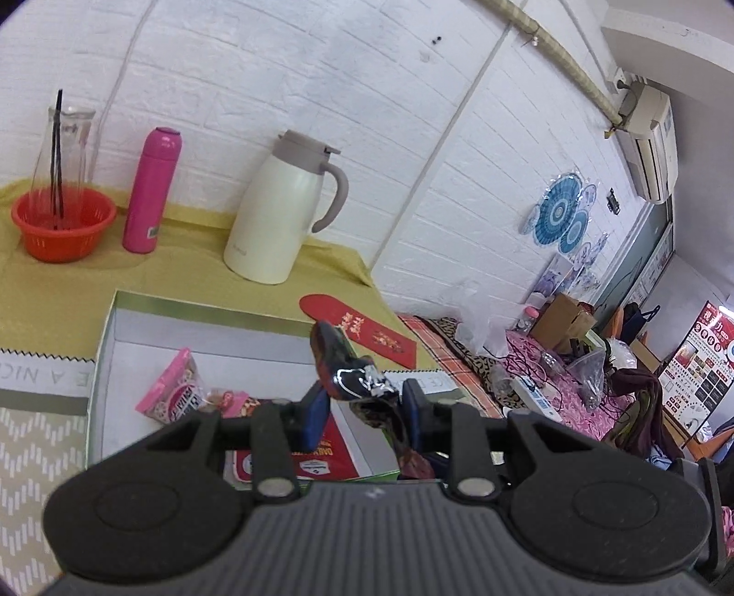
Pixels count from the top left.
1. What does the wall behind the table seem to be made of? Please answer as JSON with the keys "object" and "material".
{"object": "wall", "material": "painted brick"}
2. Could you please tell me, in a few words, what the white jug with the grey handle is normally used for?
Holding and pouring drinks
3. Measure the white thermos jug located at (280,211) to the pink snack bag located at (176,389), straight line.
344 mm
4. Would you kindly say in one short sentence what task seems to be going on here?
The gripper seems to be moving a snack packet into or out of a shallow box.
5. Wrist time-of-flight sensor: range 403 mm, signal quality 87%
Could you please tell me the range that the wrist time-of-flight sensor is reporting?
403 mm
